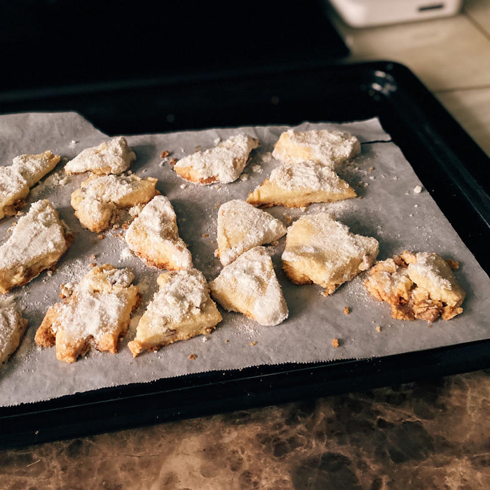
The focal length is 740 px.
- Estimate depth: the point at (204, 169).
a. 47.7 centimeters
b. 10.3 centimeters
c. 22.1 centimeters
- a
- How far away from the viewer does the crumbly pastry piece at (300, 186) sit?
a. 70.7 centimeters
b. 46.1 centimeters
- b
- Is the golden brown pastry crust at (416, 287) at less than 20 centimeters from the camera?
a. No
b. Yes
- a
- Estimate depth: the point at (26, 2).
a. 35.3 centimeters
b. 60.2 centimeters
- b
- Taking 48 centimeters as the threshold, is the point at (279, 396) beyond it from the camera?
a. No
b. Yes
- a
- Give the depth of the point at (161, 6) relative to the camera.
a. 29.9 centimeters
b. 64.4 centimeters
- b
